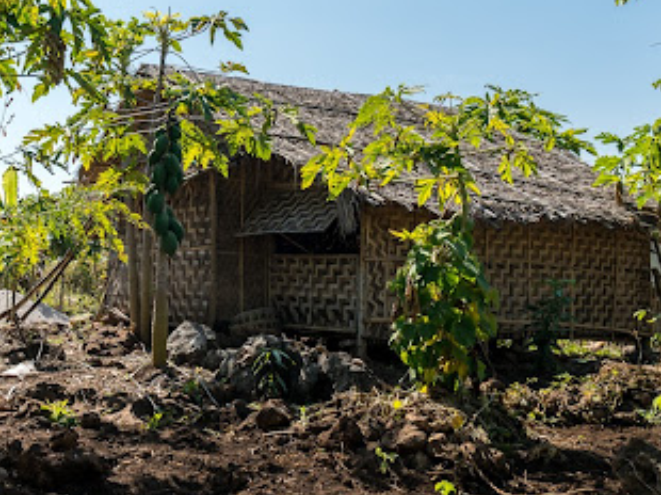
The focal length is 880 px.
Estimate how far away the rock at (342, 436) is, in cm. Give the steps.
Opposite edges: (320, 438), (365, 438)
Physical span ~ 31.3 cm
Apparent span = 365 - 320 = 45 px
Distance from the camera = focal length * physical span / apparent span = 880 * 31.3 / 45 = 612.1 cm
